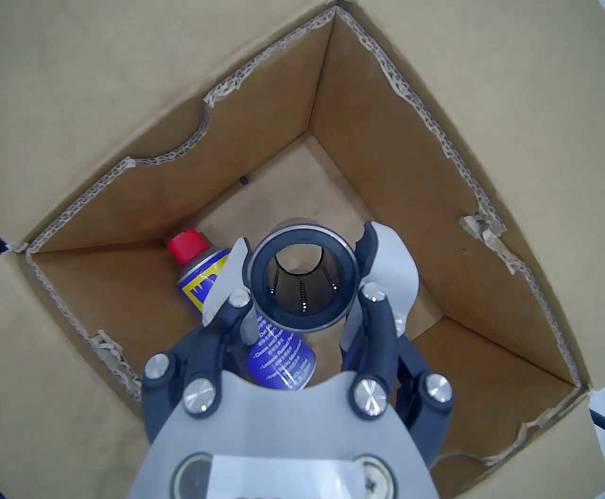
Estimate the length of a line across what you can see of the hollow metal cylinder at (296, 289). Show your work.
Physical size ~ 5.1 cm
Opposite edges: (278, 325), (329, 228)
Size in pixels = sqrt((329 - 278)**2 + (325 - 228)**2) = 110 px
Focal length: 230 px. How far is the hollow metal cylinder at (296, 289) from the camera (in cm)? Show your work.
Depth = focal length * physical size / size in pixels = 230 * 5.1 / 110 = 10.7 cm
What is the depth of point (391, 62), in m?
0.117
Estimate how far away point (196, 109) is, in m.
0.117
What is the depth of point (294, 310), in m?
0.112
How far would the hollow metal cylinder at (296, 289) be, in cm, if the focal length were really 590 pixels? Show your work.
Depth = focal length * physical size / size in pixels = 590 * 5.1 / 110 = 27.4 cm
